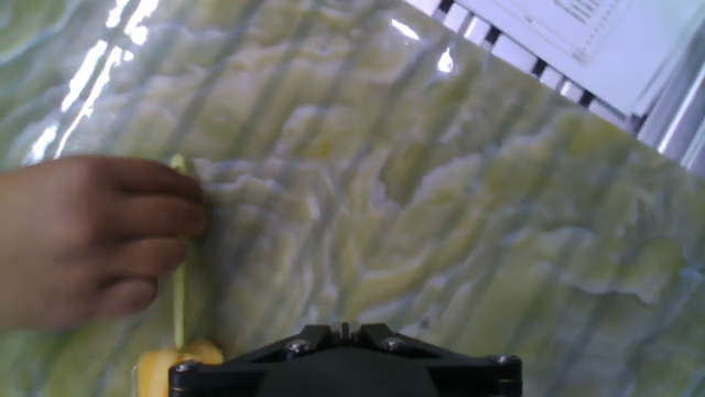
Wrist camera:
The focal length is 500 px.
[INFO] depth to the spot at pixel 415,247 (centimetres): 36
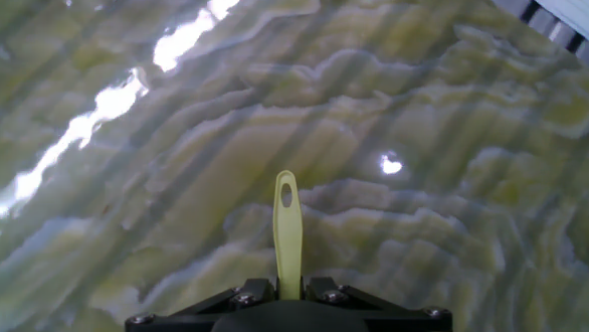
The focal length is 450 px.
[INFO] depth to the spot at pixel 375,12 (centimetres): 33
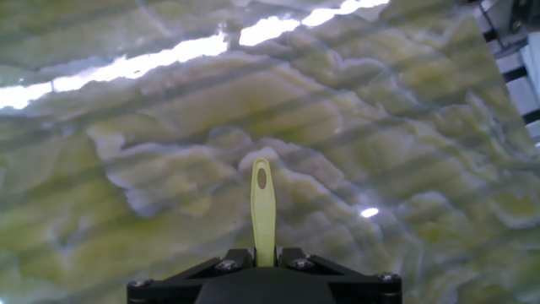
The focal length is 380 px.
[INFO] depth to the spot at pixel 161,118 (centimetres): 29
